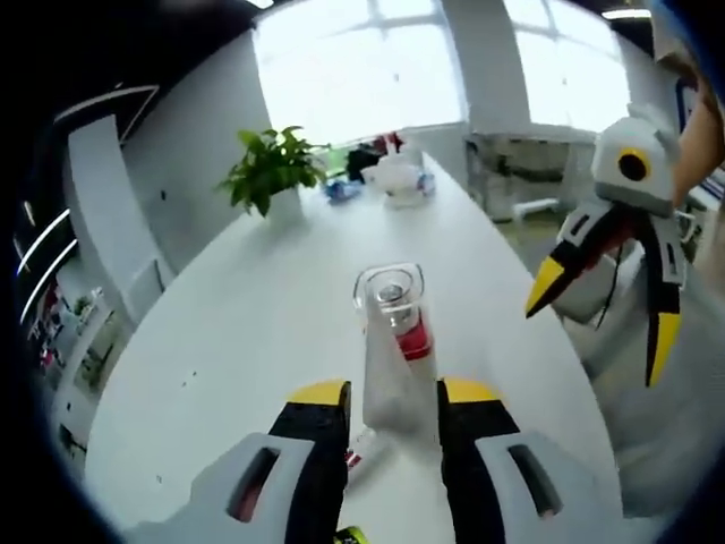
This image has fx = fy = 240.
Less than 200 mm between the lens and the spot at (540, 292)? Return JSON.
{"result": true}
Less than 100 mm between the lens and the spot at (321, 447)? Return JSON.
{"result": true}
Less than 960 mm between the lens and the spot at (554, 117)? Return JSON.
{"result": false}
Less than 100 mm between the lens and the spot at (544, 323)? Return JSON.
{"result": false}
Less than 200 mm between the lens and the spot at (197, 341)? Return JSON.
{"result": false}
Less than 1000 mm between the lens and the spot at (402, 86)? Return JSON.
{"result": false}
